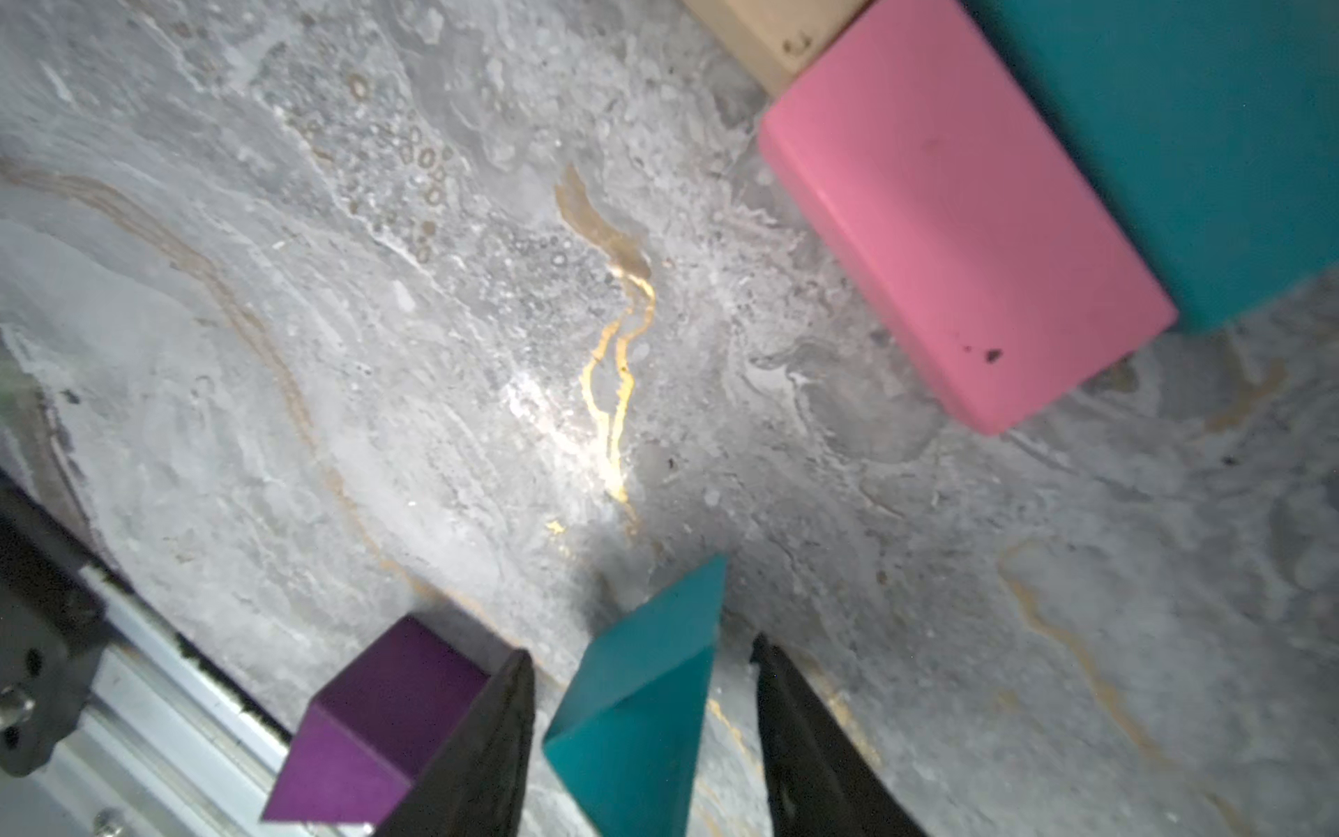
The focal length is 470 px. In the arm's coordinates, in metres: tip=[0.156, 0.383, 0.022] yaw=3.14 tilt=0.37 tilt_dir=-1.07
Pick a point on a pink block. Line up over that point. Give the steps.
Pink block: at (957, 217)
Spot straight below the gripper: (651, 676)
Offset right in the picture ≈ 0.049 m
Offset up in the picture ≈ 0.081 m
Picture right, in the arm's axes = (cos(yaw), sin(yaw)) = (cos(3.14), sin(3.14)) = (-1.000, 0.002)
Picture up, in the arm's axes = (-sin(yaw), cos(yaw)) = (-0.002, -1.000)
Move = offset right · picture right + offset up · picture up = 0.049 · (-1.000, 0.002) + 0.081 · (-0.002, -1.000) = (-0.049, -0.081) m
New position = tip + move = (0.156, 0.383) + (-0.049, -0.081) = (0.107, 0.302) m
Length of the move = √((-0.049)² + (-0.081)²) = 0.095 m
Lined up before moving (within 0.02 m)? 0.095 ≥ 0.02, so no
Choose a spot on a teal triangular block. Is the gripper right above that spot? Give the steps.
Teal triangular block: at (637, 718)
Spot straight below the gripper: (651, 676)
Offset right in the picture ≈ 0.000 m
Offset up in the picture ≈ 0.002 m
Picture right, in the arm's axes = (cos(yaw), sin(yaw)) = (cos(3.14), sin(3.14)) = (-1.000, 0.002)
Picture up, in the arm's axes = (-sin(yaw), cos(yaw)) = (-0.002, -1.000)
Move = offset right · picture right + offset up · picture up = 0.000 · (-1.000, 0.002) + 0.002 · (-0.002, -1.000) = (0.000, -0.002) m
New position = tip + move = (0.156, 0.383) + (0.000, -0.002) = (0.156, 0.381) m
Length of the move = √(0.000² + (-0.002)²) = 0.002 m
Lined up (within 0.02 m)? 0.002 < 0.02, so yes
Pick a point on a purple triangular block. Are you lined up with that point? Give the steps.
Purple triangular block: at (377, 725)
Spot straight below the gripper: (651, 676)
Offset right in the picture ≈ -0.056 m
Offset up in the picture ≈ -0.012 m
Picture right, in the arm's axes = (cos(yaw), sin(yaw)) = (cos(3.14), sin(3.14)) = (-1.000, 0.002)
Picture up, in the arm's axes = (-sin(yaw), cos(yaw)) = (-0.002, -1.000)
Move = offset right · picture right + offset up · picture up = -0.056 · (-1.000, 0.002) + (-0.012) · (-0.002, -1.000) = (0.056, 0.012) m
New position = tip + move = (0.156, 0.383) + (0.056, 0.012) = (0.212, 0.395) m
Length of the move = √(0.056² + 0.012²) = 0.057 m
Lined up (within 0.02 m)? 0.057 ≥ 0.02, so no
